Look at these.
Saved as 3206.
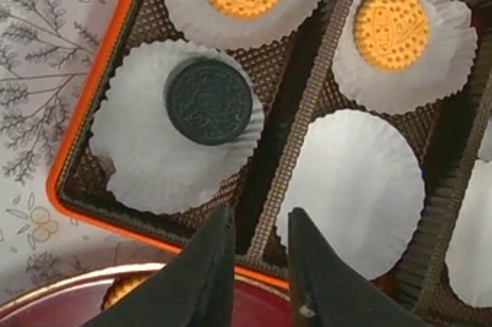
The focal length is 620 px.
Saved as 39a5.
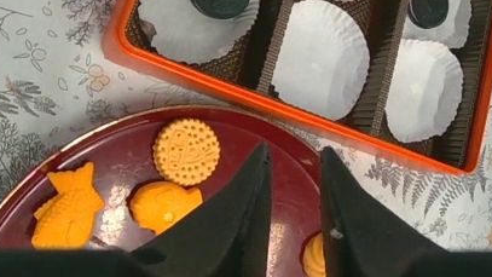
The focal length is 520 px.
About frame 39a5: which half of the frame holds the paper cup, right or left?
Right

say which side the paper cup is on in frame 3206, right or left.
Left

